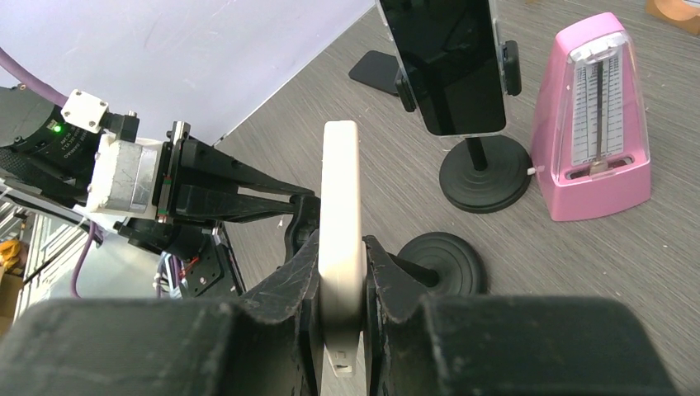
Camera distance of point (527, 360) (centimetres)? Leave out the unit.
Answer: 3.1
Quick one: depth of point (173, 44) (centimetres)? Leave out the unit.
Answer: 70.6
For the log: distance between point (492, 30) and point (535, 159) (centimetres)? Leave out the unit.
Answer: 22.2
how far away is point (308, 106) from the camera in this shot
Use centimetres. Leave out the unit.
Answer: 71.2
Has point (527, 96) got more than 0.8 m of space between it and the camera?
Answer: no
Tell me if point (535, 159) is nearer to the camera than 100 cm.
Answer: yes
